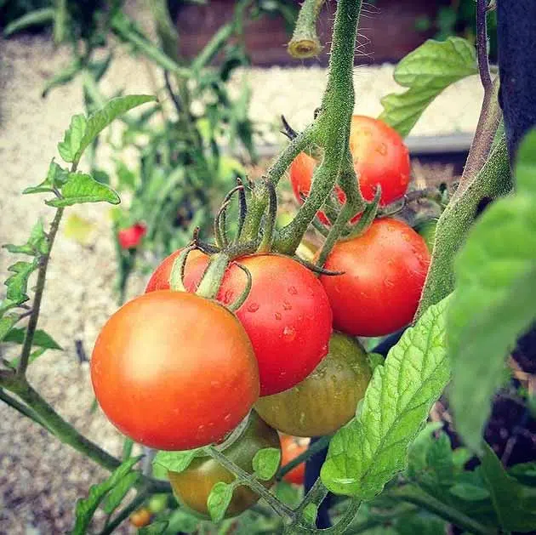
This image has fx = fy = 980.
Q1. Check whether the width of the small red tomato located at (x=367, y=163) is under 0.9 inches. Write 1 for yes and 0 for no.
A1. 0

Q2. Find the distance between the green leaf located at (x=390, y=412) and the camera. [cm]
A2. 26 centimetres.

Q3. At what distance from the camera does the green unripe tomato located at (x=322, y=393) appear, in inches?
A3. 12 inches.

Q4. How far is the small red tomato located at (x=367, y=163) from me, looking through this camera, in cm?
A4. 30 centimetres.

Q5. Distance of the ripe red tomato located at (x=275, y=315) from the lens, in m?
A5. 0.26 metres.

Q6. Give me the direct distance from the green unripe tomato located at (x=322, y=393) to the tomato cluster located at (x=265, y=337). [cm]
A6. 5 centimetres.

